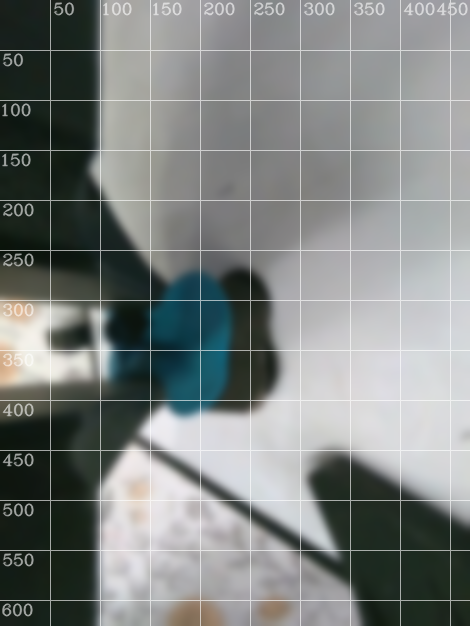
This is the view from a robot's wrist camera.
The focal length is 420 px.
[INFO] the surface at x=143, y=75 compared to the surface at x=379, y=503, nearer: The surface at x=379, y=503
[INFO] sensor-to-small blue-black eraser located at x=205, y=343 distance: 10.9 centimeters
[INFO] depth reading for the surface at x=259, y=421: 12.1 centimeters
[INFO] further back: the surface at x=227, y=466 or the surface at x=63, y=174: The surface at x=227, y=466
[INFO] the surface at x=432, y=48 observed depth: 7.1 centimeters
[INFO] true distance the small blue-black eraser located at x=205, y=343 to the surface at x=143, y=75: 8.4 centimeters
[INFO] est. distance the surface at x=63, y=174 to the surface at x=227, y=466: 11.6 centimeters
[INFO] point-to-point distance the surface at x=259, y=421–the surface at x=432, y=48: 9.2 centimeters
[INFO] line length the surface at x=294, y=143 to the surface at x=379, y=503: 8.2 centimeters
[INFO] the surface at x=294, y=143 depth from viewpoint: 9.5 centimeters
